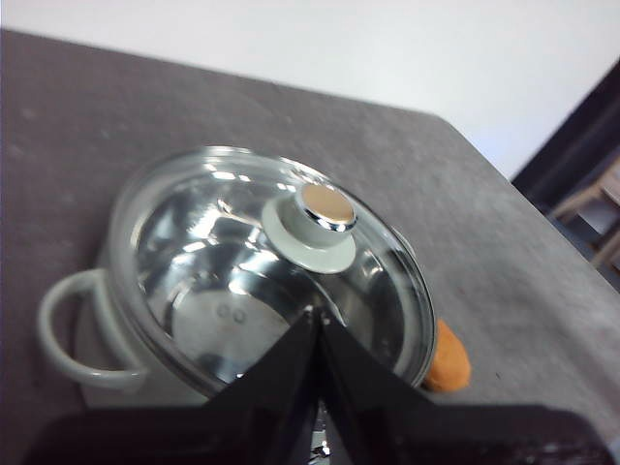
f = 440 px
> If a marble started at the potato @ (448, 359) and rolled straight toward the left edge of the photo, would it cross the photo's centre line?
yes
> Suppose this photo were printed on window glass so it reads correctly from indoors. Seen from outdoors, is the lid @ (214, 243) to the left or right of the potato @ (448, 359)?
right
